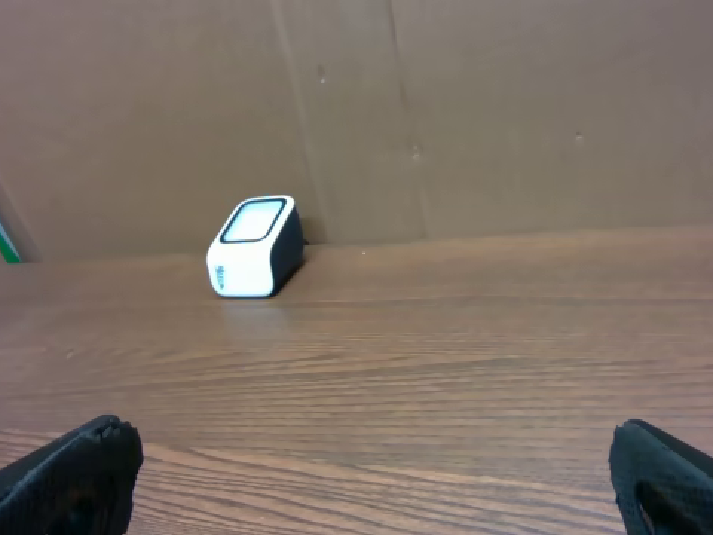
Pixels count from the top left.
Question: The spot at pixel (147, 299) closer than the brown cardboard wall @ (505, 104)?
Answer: no

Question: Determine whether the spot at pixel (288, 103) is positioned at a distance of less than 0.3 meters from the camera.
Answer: no

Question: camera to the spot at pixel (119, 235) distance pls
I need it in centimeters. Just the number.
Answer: 86.7

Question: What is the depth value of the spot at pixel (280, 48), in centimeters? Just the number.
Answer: 60.2

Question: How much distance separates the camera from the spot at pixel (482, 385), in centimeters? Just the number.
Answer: 37.0

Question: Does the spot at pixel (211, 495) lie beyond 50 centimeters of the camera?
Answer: no

